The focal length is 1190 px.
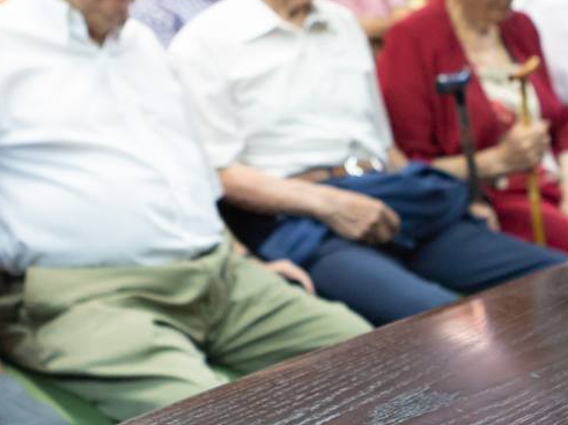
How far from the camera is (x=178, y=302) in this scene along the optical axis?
218cm

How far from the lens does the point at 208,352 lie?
2.27 m

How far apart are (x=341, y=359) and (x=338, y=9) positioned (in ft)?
5.50

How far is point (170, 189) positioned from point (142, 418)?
114 cm

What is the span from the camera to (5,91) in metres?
2.22

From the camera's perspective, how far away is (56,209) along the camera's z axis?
7.21ft

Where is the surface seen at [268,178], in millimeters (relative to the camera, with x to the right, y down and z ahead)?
(-30, -75, 2584)

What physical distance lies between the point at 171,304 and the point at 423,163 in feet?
2.77

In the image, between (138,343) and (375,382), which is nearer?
(375,382)

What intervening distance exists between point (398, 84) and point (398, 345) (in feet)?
5.59

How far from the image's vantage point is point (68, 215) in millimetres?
2198

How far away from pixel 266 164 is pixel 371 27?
77.7 inches

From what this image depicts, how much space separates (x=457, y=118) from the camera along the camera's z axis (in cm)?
295

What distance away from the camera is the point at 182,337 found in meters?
2.14

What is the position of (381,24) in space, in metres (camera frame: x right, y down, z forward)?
(0.38, -0.73, 4.56)

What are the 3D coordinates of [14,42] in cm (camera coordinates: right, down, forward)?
(-49, -32, 224)

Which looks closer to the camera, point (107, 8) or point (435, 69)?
point (107, 8)

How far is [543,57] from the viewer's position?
342 cm

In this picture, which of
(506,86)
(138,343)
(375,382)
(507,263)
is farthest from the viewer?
(506,86)

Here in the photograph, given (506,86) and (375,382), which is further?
(506,86)

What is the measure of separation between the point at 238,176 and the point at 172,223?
358 mm

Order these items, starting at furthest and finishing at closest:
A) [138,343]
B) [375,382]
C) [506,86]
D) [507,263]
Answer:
[506,86]
[507,263]
[138,343]
[375,382]

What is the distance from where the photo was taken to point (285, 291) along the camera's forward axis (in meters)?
2.31
